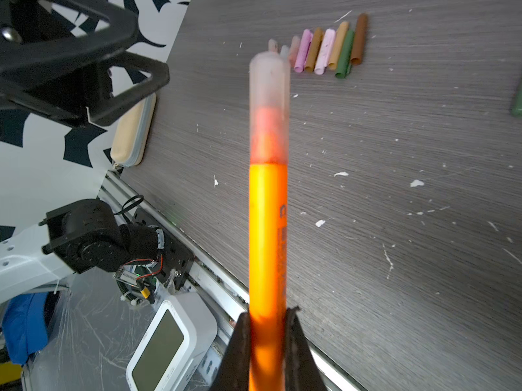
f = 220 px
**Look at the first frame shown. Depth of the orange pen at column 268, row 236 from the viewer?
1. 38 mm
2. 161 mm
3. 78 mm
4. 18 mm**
3

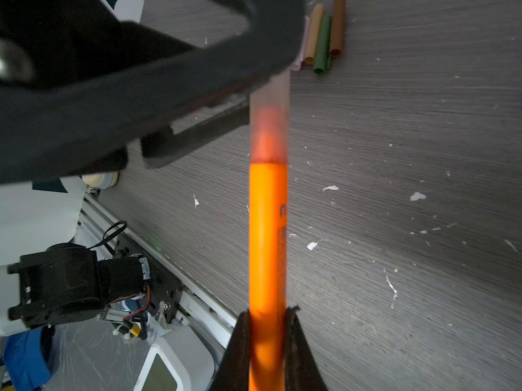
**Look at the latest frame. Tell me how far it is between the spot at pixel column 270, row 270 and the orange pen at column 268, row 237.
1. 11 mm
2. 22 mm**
1

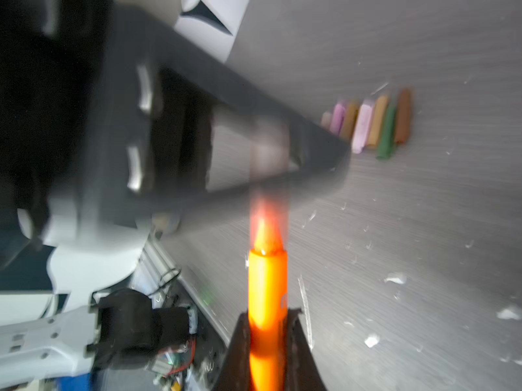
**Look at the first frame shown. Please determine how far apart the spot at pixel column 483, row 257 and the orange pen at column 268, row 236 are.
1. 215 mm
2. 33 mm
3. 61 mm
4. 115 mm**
1

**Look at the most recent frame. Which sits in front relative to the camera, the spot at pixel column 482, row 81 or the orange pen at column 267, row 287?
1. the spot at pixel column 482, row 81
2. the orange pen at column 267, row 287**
2

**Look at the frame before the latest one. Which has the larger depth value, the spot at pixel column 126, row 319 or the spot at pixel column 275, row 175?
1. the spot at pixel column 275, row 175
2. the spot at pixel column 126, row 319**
2

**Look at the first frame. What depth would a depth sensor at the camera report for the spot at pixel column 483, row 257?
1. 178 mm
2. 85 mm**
1

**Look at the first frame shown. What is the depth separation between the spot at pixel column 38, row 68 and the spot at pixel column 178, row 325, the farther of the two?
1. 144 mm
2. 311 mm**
1

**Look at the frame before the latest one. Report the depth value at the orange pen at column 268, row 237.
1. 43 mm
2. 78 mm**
2

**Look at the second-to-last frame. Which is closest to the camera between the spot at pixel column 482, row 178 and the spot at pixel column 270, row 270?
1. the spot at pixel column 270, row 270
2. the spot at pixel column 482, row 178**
1

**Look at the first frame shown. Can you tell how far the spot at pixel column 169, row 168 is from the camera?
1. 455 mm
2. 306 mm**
1

